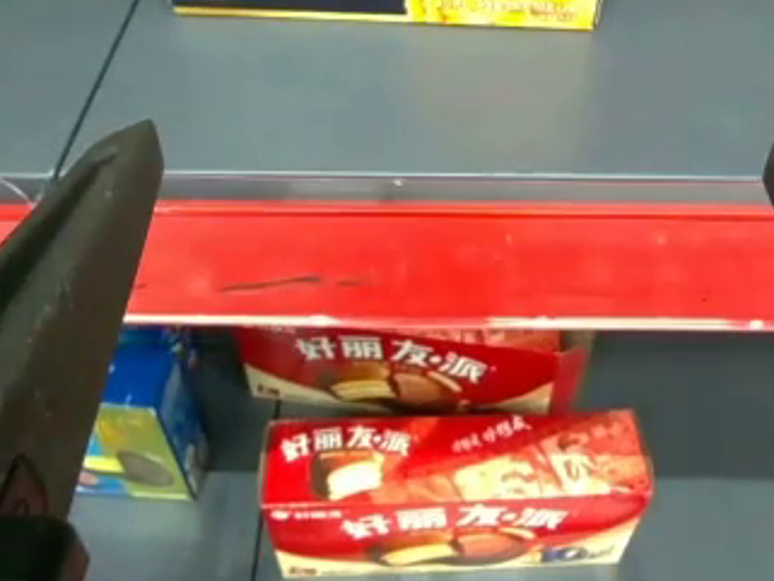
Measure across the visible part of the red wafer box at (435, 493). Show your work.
Real size ~ 24.4 cm
Opposite edges: (264, 500), (652, 485)
Apparent size = sqrt((652 - 264)**2 + (500 - 485)**2) = 388 px
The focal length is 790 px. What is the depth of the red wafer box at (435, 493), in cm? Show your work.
Depth = focal length * real size / apparent size = 790 * 24.4 / 388 = 49.7 cm
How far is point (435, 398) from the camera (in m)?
0.588
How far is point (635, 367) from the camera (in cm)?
64.8
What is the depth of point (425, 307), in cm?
25.1
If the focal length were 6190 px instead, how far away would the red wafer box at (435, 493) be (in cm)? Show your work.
Depth = focal length * real size / apparent size = 6190 * 24.4 / 388 = 389.3 cm
